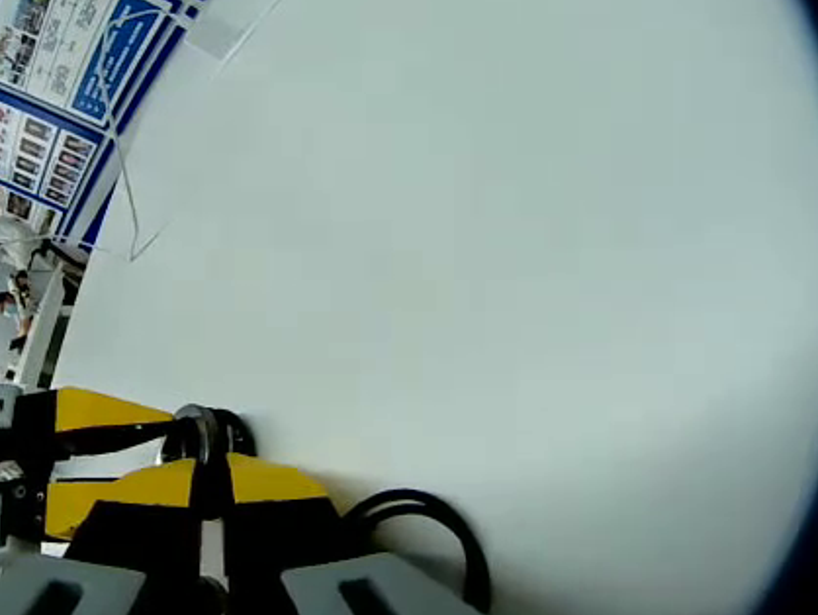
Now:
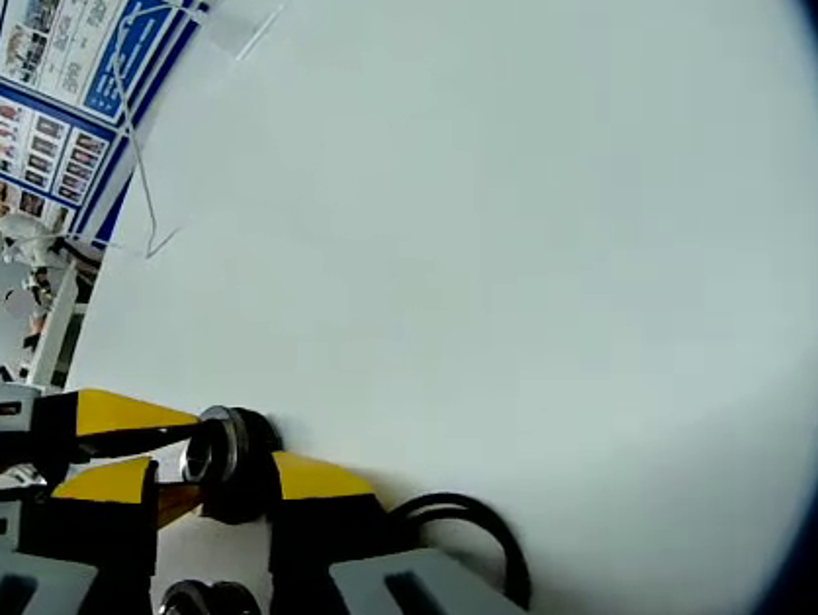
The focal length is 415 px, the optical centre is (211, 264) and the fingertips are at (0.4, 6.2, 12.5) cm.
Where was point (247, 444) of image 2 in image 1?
[218, 442]
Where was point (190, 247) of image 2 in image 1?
[173, 249]
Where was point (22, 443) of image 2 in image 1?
[4, 440]
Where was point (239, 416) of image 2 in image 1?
[212, 414]
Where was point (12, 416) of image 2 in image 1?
out of view
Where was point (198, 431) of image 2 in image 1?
[173, 429]
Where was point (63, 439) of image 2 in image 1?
[44, 436]
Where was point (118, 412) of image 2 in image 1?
[96, 409]
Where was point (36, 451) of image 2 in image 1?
[18, 448]
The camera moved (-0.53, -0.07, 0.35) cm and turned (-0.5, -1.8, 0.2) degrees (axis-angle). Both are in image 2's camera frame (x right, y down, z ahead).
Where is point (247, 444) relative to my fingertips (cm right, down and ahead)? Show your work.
Same point in image 1: (218, 442)
Lens distortion: too large to triangulate
Depth ≈ 12.5 cm
Right of the camera ≈ 1.2 cm
Down from the camera ≈ 5.9 cm
Offset = (right, down, depth) − fingertips = (1.2, 5.9, 12.5) − (0.4, 6.2, 12.5) = (0.8, -0.3, 0.0) cm
If I closed now, would that point be between the fingertips? yes
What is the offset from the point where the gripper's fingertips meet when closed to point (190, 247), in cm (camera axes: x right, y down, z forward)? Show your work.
Same point in image 1: (173, 249)
Lens distortion: small
With the camera's turn undone = (173, 249) rotated by (0.5, 1.8, -0.2) degrees = (186, 246)
Disparity in x = 186 − 190 = -4 px, too small to triangulate
Depth ≈ 31.8 cm
Right of the camera = (x − centre x) × depth / focal length = (190 − 211) × 31.8 / 415 = -1.6 cm
Down from the camera = (y − centre y) × depth / focal length = (247 − 264) × 31.8 / 415 = -1.3 cm
Offset = (right, down, depth) − fingertips = (-1.6, -1.3, 31.8) − (0.4, 6.2, 12.5) = (-2.0, -7.5, 19.3) cm
If I closed now, would that point be between the fingertips? no
